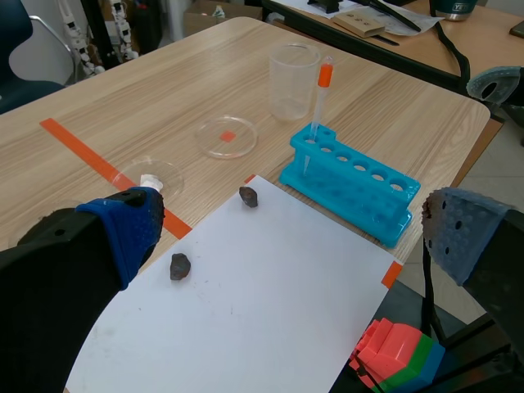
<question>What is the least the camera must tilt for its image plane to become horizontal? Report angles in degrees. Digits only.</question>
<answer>42</answer>
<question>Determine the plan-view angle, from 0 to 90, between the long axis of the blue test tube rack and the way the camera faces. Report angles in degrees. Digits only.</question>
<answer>55</answer>
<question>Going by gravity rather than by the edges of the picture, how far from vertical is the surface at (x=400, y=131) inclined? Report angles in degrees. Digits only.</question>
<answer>90</answer>
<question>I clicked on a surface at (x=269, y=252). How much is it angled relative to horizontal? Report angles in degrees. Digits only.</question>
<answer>1</answer>
